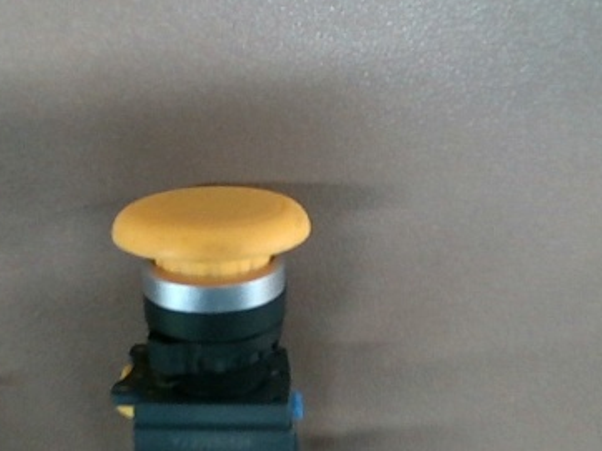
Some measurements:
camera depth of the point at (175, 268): 12.4 cm
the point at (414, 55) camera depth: 14.0 cm
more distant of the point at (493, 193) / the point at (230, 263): The point at (493, 193)
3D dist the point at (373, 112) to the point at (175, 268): 5.5 cm
